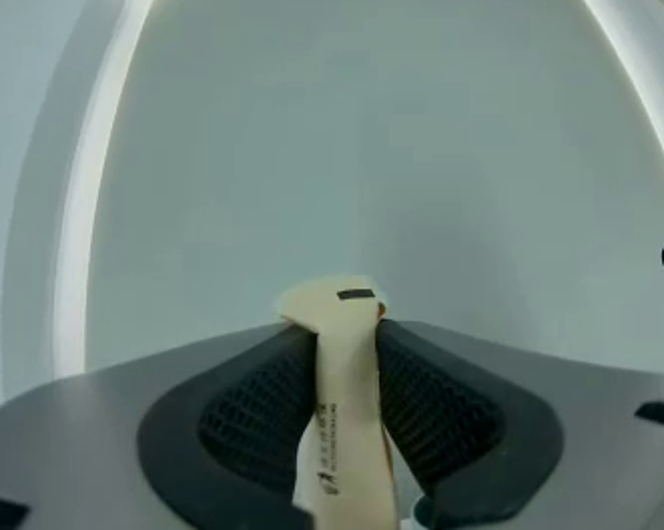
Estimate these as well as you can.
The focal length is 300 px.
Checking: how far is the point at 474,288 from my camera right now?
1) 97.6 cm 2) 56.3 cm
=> 2
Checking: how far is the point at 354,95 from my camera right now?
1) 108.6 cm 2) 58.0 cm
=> 2
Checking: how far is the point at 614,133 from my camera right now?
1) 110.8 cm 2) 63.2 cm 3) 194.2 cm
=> 2
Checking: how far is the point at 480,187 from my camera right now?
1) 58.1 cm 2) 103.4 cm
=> 1
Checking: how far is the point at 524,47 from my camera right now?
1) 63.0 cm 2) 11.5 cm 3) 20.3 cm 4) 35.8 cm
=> 1
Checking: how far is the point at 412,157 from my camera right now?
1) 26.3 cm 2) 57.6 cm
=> 2
